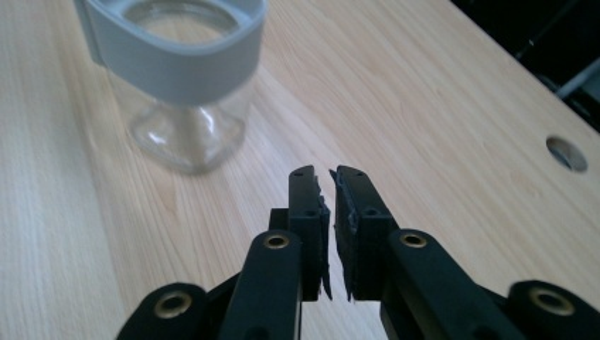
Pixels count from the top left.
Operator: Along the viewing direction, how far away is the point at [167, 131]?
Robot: 0.218 m
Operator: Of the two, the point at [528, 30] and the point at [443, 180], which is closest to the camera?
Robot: The point at [443, 180]
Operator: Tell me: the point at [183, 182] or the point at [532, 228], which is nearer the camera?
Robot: The point at [183, 182]
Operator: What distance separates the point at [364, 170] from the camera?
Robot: 0.251 m
